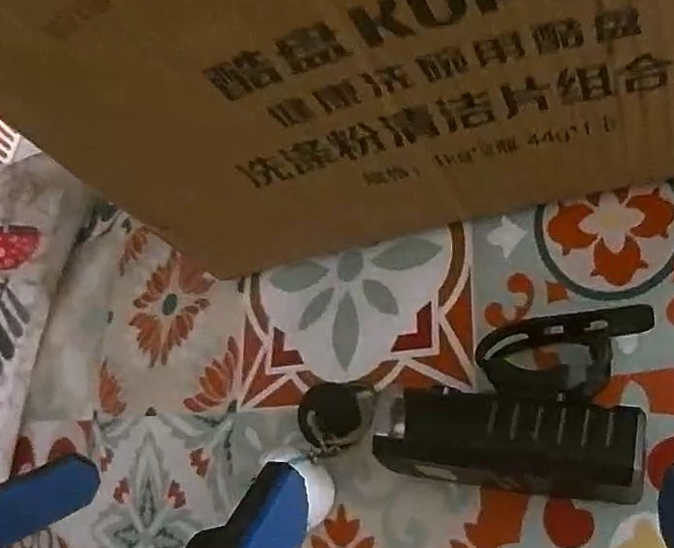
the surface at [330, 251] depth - 8.3in
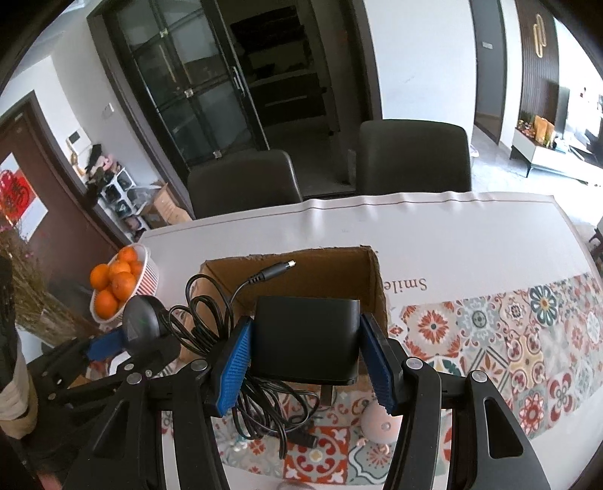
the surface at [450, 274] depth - 14.6in
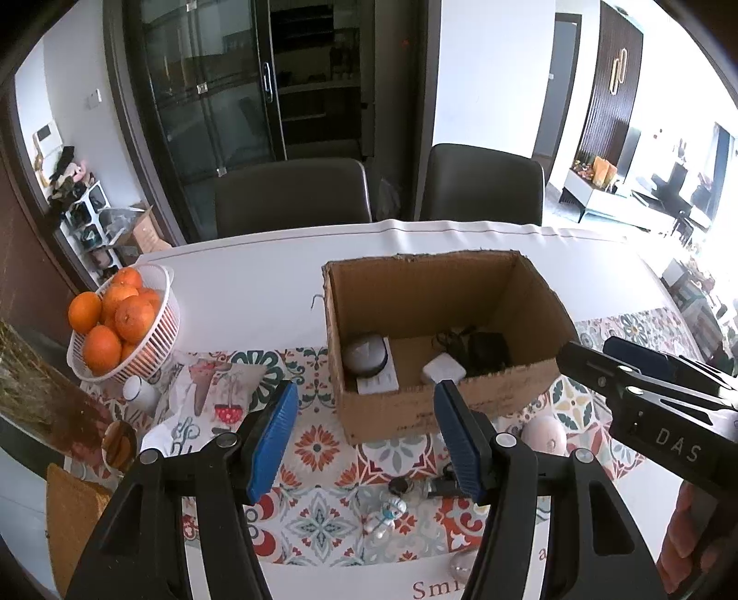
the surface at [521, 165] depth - 25.8in
